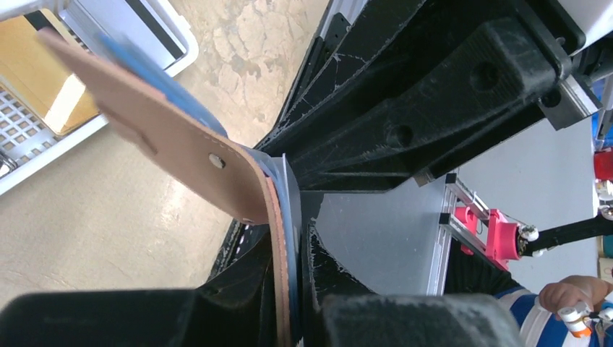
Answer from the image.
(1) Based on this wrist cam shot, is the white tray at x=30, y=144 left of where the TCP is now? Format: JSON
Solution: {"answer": true}
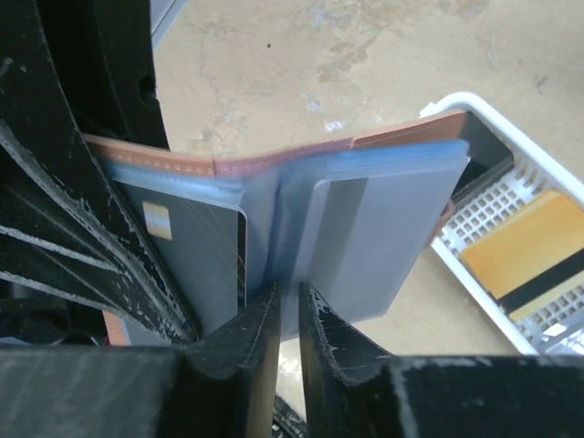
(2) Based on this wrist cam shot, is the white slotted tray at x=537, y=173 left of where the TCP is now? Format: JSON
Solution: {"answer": false}
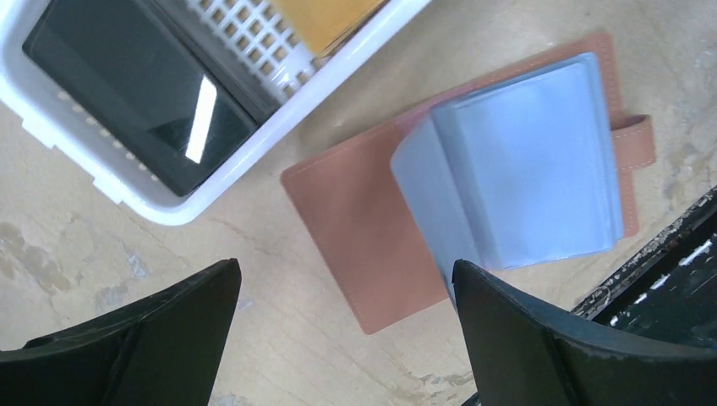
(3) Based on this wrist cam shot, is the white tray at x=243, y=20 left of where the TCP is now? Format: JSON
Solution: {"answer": true}
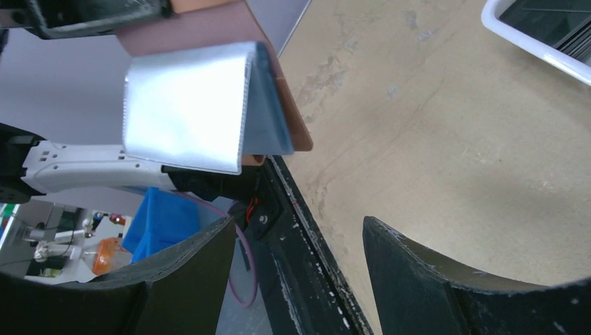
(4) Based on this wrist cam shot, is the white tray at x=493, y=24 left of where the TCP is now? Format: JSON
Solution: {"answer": false}
